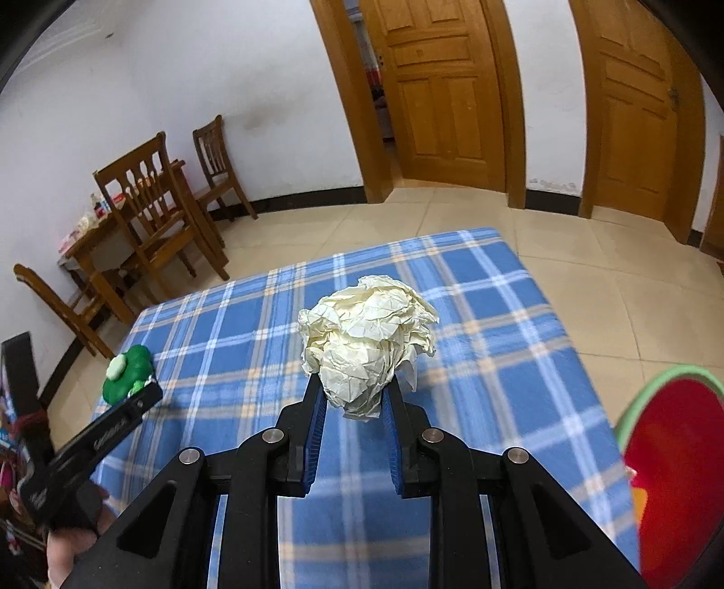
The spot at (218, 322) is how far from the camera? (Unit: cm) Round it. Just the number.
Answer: 30
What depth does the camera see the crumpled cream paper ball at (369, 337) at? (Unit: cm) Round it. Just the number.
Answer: 11
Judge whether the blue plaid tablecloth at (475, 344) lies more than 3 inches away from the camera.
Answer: Yes.
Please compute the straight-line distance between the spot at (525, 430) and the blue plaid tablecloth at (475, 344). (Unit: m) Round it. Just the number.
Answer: 0.08
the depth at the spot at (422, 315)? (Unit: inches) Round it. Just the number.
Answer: 5
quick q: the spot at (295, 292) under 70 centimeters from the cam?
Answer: Yes.
